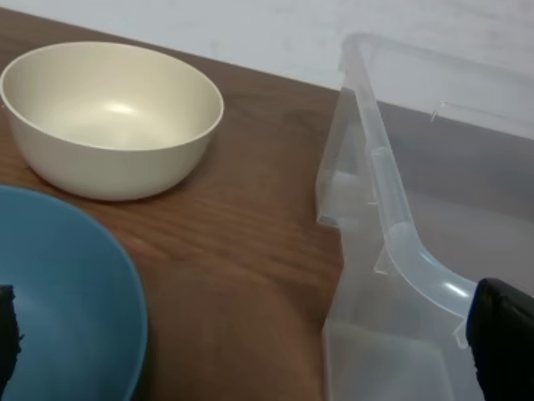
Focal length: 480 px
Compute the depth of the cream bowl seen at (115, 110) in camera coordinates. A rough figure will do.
~438mm
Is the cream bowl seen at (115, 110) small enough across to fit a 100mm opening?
no
